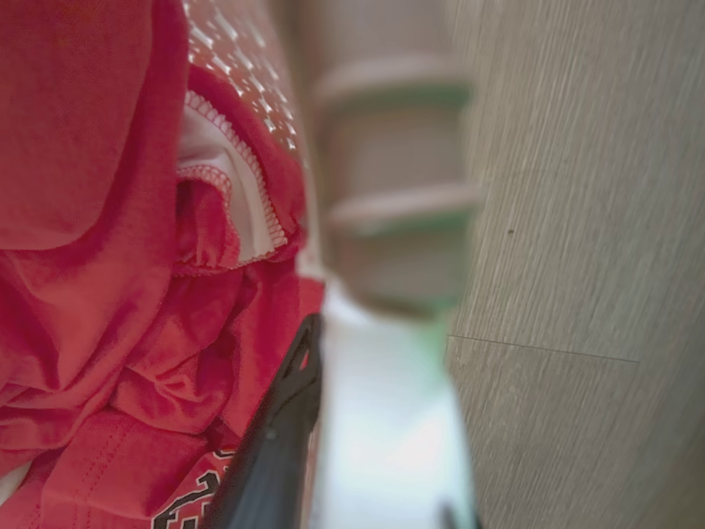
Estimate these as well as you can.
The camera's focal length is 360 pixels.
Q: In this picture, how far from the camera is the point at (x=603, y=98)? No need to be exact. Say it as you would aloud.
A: Sixteen centimetres.
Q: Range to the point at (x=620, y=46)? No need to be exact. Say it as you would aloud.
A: Sixteen centimetres.
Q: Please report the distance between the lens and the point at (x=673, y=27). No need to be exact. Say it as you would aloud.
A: Fifteen centimetres.
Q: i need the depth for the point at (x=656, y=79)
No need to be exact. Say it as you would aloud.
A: Sixteen centimetres.
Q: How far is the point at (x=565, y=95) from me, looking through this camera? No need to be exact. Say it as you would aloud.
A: Sixteen centimetres.
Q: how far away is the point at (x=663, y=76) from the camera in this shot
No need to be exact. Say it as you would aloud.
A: Sixteen centimetres.
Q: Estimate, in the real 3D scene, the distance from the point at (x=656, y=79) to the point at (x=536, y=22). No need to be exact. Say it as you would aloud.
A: Six centimetres.
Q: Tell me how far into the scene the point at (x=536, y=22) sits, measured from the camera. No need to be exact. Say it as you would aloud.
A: Sixteen centimetres.
